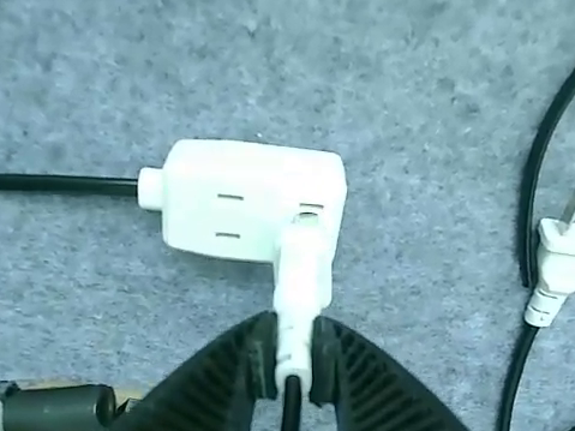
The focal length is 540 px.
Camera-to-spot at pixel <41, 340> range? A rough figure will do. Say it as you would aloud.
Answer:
twenty centimetres
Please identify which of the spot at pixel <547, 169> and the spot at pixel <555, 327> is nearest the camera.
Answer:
the spot at pixel <547, 169>
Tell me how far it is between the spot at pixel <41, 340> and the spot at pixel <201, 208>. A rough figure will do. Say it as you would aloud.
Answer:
nine centimetres
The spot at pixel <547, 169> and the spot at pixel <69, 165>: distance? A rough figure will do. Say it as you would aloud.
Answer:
fourteen centimetres
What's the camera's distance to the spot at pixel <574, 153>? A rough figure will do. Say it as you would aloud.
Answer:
sixteen centimetres
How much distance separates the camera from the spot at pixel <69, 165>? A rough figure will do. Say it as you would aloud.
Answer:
sixteen centimetres
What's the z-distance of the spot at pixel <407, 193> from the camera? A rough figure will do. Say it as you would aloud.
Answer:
seventeen centimetres
